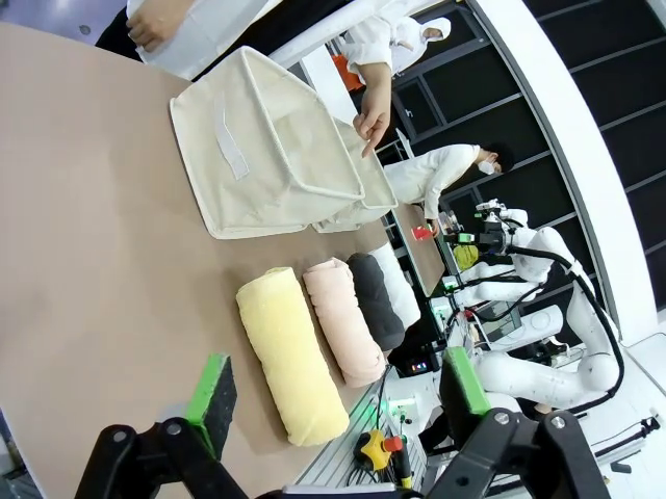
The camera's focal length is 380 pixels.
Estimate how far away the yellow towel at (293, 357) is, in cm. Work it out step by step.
True size ≈ 7.4 cm
Endpoints: (262, 369), (320, 348)
Size in pixels = sqrt((320 - 262)^2 + (369 - 348)^2) = 62 px
Depth = focal length * true size / size in pixels = 380 * 7.4 / 62 = 45.4 cm
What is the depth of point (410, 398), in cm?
105.9
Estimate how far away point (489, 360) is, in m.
0.953
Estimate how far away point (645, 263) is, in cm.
347.3
